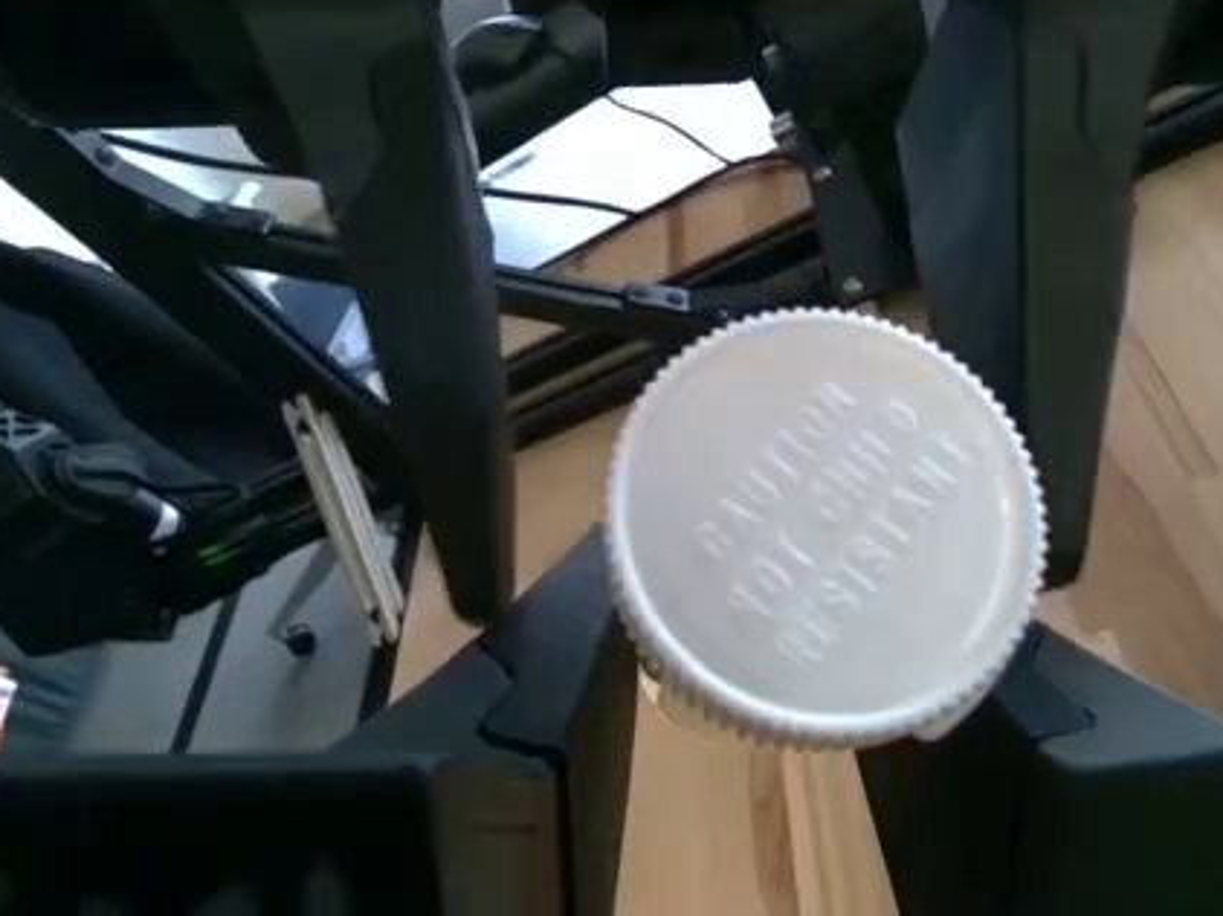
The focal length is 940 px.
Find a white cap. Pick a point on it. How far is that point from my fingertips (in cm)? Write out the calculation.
Where the fingertips would meet: pixel (744, 555), depth ~ 10.9 cm
White cap: pixel (824, 491), depth ~ 6.1 cm
Ahead = object depth - fingertip depth = 6.1 - 10.9 = -4.8 cm
Right of the fingertips ~ 0.1 cm
Down from the fingertips ~ -1.2 cm
Total distance = sqrt(ahead**2 + right**2 + down**2) = sqrt((-4.8)**2 + 0.1**2 + (-1.2)**2) = 4.9 cm
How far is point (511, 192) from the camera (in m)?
0.800
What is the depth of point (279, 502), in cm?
66.9
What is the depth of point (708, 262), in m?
0.576
